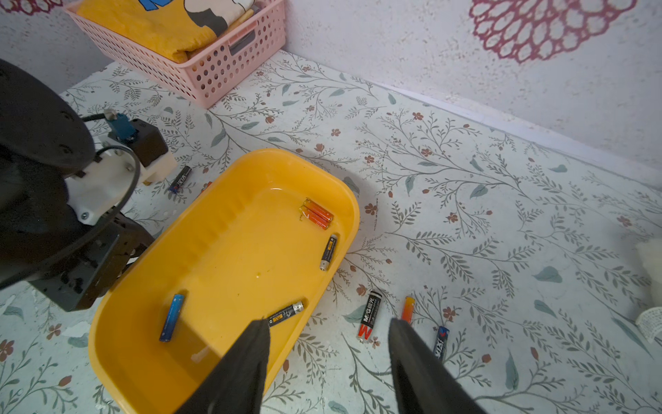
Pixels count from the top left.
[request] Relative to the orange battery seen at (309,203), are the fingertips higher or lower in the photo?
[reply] In the photo, the fingertips appear lower than the orange battery seen at (309,203).
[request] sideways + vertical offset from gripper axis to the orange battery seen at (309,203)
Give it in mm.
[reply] It's 28 mm to the left and 51 mm down.
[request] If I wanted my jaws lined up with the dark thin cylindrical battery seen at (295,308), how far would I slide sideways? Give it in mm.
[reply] 38 mm to the left, approximately.
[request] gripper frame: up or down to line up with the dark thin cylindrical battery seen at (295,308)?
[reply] The gripper should go down.
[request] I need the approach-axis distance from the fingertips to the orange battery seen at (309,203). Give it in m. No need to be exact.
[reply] Around 0.21 m forward.
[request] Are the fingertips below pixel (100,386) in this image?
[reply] No.
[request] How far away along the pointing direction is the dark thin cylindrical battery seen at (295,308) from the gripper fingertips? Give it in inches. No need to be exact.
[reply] Around 5 in to go.
